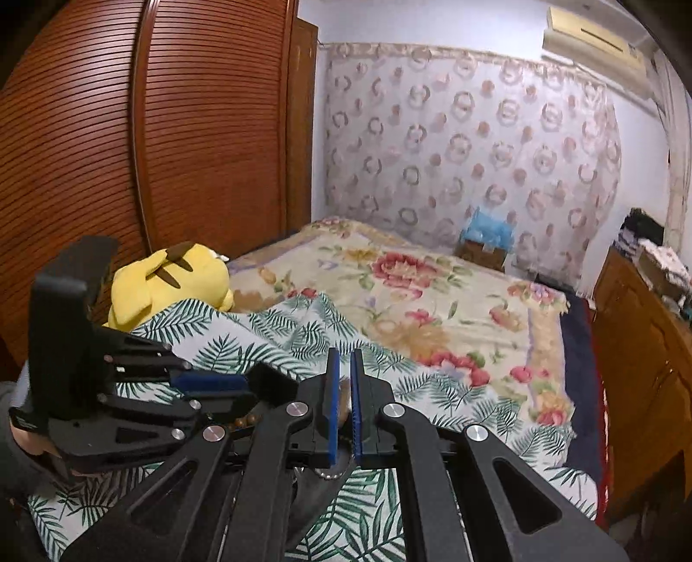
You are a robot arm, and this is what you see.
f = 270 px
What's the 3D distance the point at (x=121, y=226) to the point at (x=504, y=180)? 2.078m
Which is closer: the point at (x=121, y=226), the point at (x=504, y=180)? the point at (x=121, y=226)
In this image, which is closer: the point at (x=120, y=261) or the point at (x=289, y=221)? the point at (x=120, y=261)
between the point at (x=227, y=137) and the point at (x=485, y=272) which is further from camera the point at (x=485, y=272)
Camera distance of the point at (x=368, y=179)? 1.959m
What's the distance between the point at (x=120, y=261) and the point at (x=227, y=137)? 0.611m
